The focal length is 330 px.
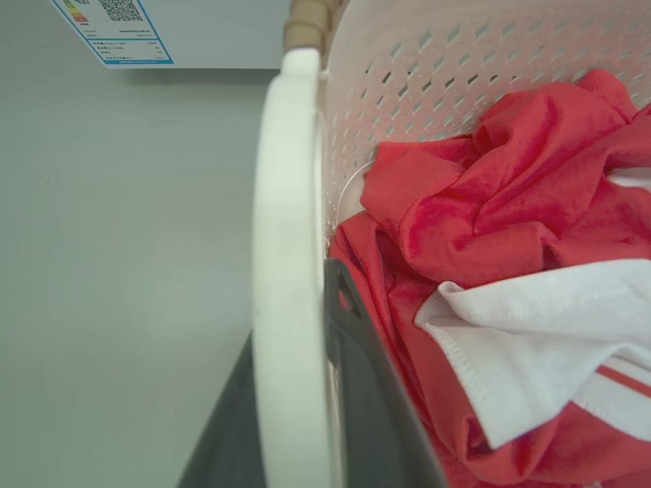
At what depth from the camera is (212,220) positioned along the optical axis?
257 millimetres

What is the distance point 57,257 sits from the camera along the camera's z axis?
0.26 m

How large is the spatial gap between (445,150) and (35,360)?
0.34 meters

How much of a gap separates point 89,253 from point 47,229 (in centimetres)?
4.2

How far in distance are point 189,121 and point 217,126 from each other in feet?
0.09

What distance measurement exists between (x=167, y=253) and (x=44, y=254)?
0.11 metres

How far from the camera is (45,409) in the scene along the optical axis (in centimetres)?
24.0

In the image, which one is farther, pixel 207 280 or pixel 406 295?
pixel 207 280

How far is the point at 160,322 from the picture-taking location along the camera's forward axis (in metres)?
0.26

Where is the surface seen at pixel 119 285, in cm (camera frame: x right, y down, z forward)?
(-17.1, 3.5, 26.4)

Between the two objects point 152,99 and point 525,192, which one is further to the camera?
point 152,99

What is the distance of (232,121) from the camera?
0.27 meters

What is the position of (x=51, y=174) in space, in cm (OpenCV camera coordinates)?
(-23.0, -5.9, 26.5)

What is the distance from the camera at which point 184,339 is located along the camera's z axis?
243 mm

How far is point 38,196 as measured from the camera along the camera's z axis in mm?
263

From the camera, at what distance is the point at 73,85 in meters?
0.27

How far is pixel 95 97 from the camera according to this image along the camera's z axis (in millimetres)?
275

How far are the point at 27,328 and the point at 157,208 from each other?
0.484ft

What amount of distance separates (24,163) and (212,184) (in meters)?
0.16

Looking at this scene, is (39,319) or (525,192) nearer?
(525,192)

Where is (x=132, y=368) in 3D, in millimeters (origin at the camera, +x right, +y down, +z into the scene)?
(-149, 97, 244)
